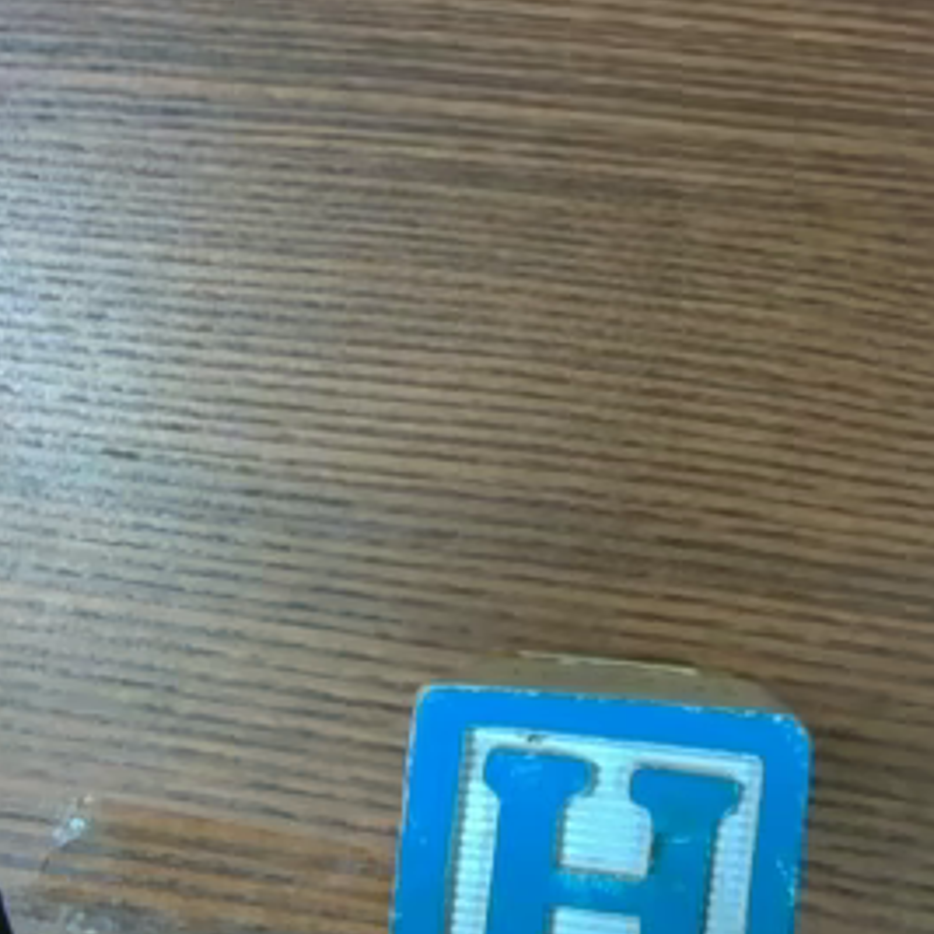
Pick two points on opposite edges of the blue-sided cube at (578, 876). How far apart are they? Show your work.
True span ~ 3.0 cm
Edges: (401, 857), (794, 899)
Span in the image = sqrt((794 - 401)**2 + (899 - 857)**2) = 395 px
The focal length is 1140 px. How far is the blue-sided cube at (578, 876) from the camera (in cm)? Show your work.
Depth = focal length * true span / span in the image = 1140 * 3.0 / 395 = 8.7 cm
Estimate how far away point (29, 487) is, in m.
0.151
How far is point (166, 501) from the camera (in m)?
0.149
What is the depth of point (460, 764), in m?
0.086
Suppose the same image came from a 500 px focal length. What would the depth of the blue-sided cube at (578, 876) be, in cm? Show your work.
Depth = focal length * true span / span in the image = 500 * 3.0 / 395 = 3.8 cm
